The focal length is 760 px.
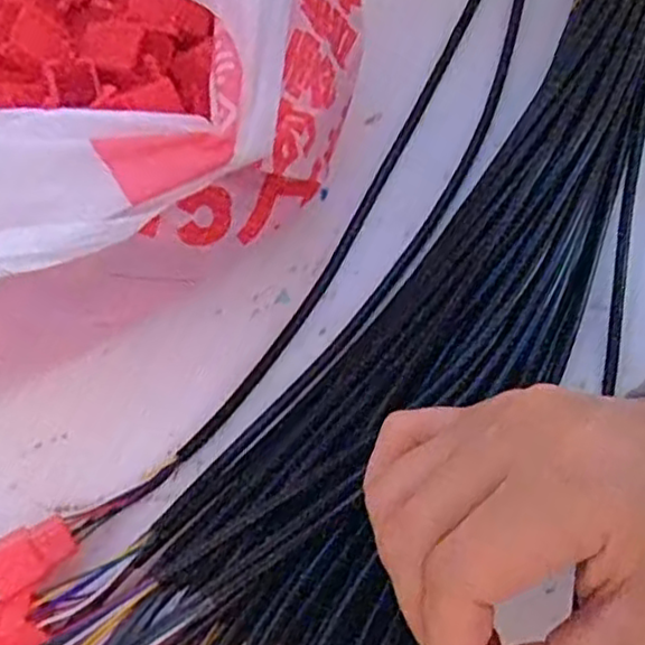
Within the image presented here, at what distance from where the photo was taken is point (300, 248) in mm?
342

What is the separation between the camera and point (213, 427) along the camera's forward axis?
12.37 inches

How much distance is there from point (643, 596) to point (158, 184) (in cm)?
18.0

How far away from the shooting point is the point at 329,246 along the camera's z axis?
0.339 metres

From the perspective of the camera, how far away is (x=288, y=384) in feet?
1.030

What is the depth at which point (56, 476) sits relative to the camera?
313 millimetres

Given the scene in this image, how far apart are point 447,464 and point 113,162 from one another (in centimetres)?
13.2

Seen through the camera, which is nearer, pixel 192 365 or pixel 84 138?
pixel 84 138

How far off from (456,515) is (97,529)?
0.553ft

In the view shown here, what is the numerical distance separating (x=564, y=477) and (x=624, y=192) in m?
0.196

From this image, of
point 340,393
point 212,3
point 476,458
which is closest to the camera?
point 476,458

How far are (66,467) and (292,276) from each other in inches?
4.73

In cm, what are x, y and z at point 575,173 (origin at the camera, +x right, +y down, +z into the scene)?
(10.6, -6.2, 31.6)

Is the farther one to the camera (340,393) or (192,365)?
(192,365)

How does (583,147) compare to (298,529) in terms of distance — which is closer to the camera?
(298,529)

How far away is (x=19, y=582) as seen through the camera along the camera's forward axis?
275mm

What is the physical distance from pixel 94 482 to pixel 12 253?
0.110 m

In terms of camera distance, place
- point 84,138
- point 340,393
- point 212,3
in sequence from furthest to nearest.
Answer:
point 340,393
point 212,3
point 84,138

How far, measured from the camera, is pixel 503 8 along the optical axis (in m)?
0.376

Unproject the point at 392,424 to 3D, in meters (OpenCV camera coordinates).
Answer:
(0.021, 0.030, 0.218)

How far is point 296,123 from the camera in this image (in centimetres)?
28.5

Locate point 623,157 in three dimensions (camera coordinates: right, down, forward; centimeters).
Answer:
(12.9, -7.0, 32.3)

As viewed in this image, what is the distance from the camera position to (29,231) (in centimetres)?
23.7
